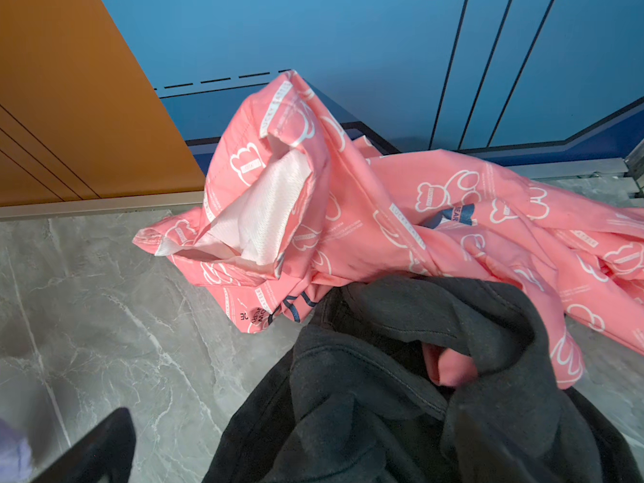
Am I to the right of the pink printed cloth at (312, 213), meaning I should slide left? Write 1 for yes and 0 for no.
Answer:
0
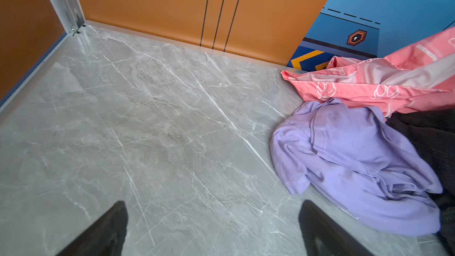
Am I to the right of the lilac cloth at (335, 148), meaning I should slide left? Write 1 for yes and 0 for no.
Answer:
0
